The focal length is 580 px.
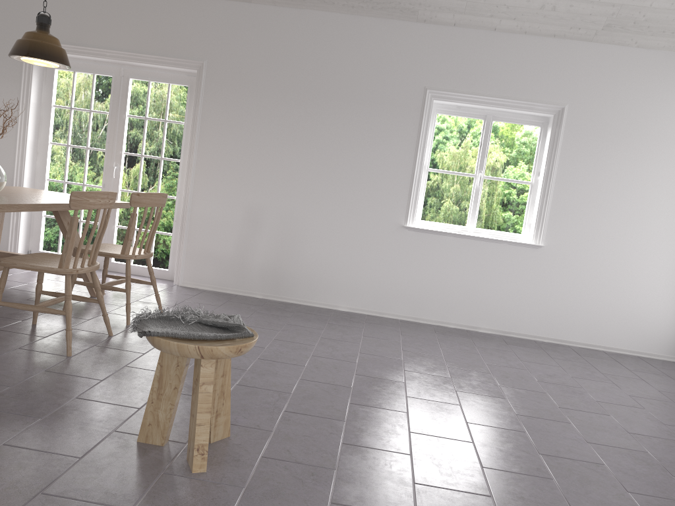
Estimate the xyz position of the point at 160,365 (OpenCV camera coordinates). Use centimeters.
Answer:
(-68, 43, 226)

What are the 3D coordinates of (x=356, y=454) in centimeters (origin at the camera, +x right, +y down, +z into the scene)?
(8, 85, 246)

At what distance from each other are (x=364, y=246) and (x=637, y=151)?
8.20ft

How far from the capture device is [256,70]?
5.28m

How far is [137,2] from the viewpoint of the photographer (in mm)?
5321

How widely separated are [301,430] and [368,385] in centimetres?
83

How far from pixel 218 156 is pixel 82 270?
2349 mm

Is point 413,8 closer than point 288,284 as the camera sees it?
Yes

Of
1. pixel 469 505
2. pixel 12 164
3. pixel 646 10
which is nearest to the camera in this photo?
pixel 469 505

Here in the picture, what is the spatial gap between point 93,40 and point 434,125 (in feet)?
10.6

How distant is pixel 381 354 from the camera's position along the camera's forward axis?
4072 mm

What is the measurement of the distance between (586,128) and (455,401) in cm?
302

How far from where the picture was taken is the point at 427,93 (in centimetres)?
516

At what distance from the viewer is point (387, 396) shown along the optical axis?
3220 mm

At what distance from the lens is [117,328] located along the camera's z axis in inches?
150

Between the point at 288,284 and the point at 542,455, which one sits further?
the point at 288,284

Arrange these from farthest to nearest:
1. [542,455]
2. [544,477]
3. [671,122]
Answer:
[671,122]
[542,455]
[544,477]

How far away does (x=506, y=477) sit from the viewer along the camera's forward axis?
243 centimetres

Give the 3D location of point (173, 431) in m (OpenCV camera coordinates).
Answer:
(-0.68, 0.74, 2.43)

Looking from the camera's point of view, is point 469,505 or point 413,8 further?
point 413,8

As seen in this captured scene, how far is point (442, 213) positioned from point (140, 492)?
4.05 m

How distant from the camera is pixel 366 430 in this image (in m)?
2.72

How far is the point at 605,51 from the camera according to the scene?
5.01 m
